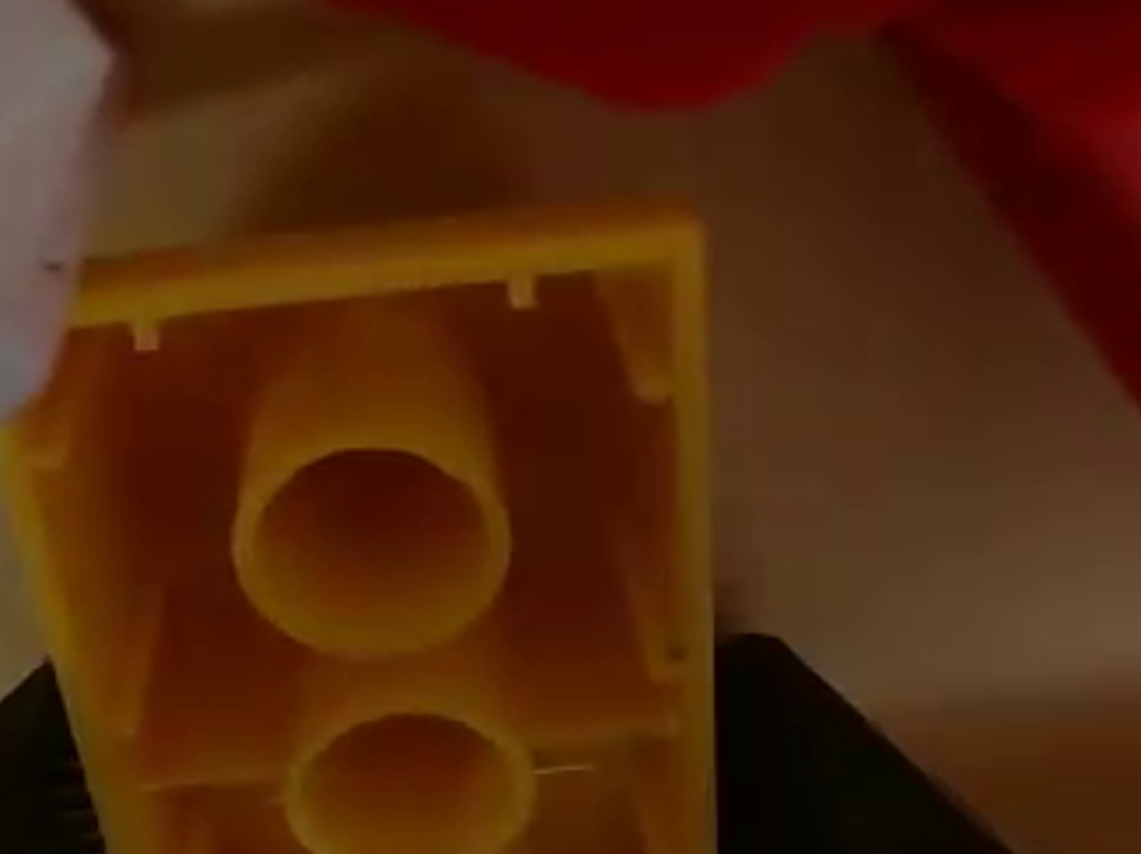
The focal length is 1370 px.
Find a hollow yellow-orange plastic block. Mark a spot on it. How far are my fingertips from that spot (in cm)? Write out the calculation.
Where the fingertips would meet: pixel (415, 726), depth: about 9.5 cm
Hollow yellow-orange plastic block: pixel (358, 495), depth: about 7.9 cm
Ahead = object depth - fingertip depth = 7.9 - 9.5 = -1.6 cm
Right of the fingertips: about -0.3 cm
Down from the fingertips: about -1.9 cm
Straight-line distance = sqrt(ahead^2 + right^2 + down^2) = sqrt((-1.6)^2 + (-0.3)^2 + (-1.9)^2) = 2.5 cm
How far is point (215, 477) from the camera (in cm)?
8.2
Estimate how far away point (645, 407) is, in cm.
7.5
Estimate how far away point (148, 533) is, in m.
0.08
